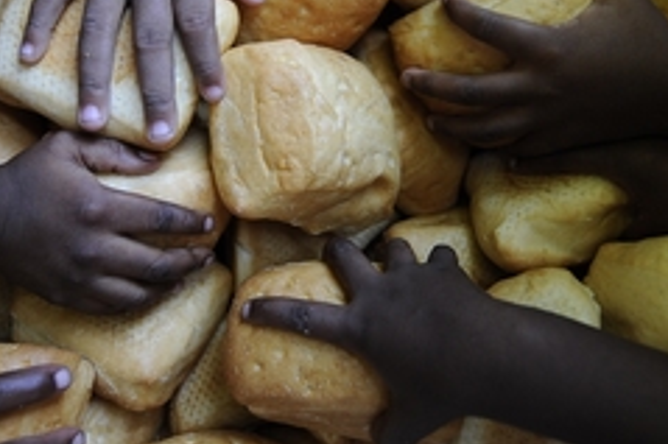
The real-world width of the white bread loaf near (x=303, y=138) is close to 0.08 meters.
The white bread loaf near (x=303, y=138) lies at roughly 0.44 meters from the camera.
